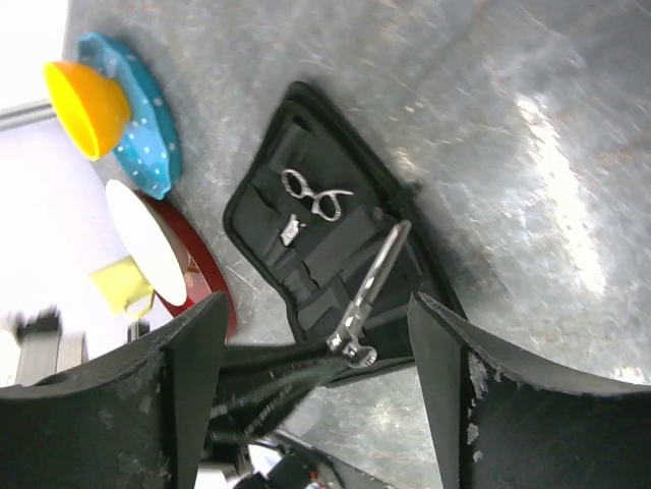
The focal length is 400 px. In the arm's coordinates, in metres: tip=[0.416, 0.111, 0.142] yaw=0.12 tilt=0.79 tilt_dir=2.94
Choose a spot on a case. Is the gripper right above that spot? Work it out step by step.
Case: at (315, 272)
Going straight down, the gripper lands at: (477, 183)
Offset right in the picture ~ -0.124 m
Offset up in the picture ~ -0.134 m
Picture right, in the arm's axes = (cos(yaw), sin(yaw)) = (cos(0.12), sin(0.12)) = (0.993, 0.120)
Picture up, in the arm's axes = (-sin(yaw), cos(yaw)) = (-0.120, 0.993)
Move = offset right * picture right + offset up * picture up = -0.124 * (0.993, 0.120) + (-0.134) * (-0.120, 0.993) = (-0.107, -0.148) m
New position = tip + move = (0.416, 0.111) + (-0.107, -0.148) = (0.309, -0.037) m
Length of the move = sqrt((-0.107)**2 + (-0.148)**2) = 0.183 m
Lined up (within 0.02 m)? 0.183 >= 0.02, so no
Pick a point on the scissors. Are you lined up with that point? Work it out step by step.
Scissors: at (295, 183)
Going straight down, the gripper lands at: (477, 183)
Offset right in the picture ~ -0.136 m
Offset up in the picture ~ -0.043 m
Picture right, in the arm's axes = (cos(yaw), sin(yaw)) = (cos(0.12), sin(0.12)) = (0.993, 0.120)
Picture up, in the arm's axes = (-sin(yaw), cos(yaw)) = (-0.120, 0.993)
Move = offset right * picture right + offset up * picture up = -0.136 * (0.993, 0.120) + (-0.043) * (-0.120, 0.993) = (-0.130, -0.059) m
New position = tip + move = (0.416, 0.111) + (-0.130, -0.059) = (0.286, 0.052) m
Length of the move = sqrt((-0.130)**2 + (-0.059)**2) = 0.143 m
Lined up (within 0.02 m)? 0.143 >= 0.02, so no
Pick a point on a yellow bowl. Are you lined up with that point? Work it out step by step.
Yellow bowl: at (89, 101)
Going straight down, the gripper lands at: (477, 183)
Offset right in the picture ~ -0.406 m
Offset up in the picture ~ -0.021 m (measured parallel to the ground, though from here the point appears above the landing spot)
Picture right, in the arm's axes = (cos(yaw), sin(yaw)) = (cos(0.12), sin(0.12)) = (0.993, 0.120)
Picture up, in the arm's axes = (-sin(yaw), cos(yaw)) = (-0.120, 0.993)
Move = offset right * picture right + offset up * picture up = -0.406 * (0.993, 0.120) + (-0.021) * (-0.120, 0.993) = (-0.401, -0.070) m
New position = tip + move = (0.416, 0.111) + (-0.401, -0.070) = (0.015, 0.041) m
Length of the move = sqrt((-0.401)**2 + (-0.070)**2) = 0.407 m
Lined up (within 0.02 m)? 0.407 >= 0.02, so no
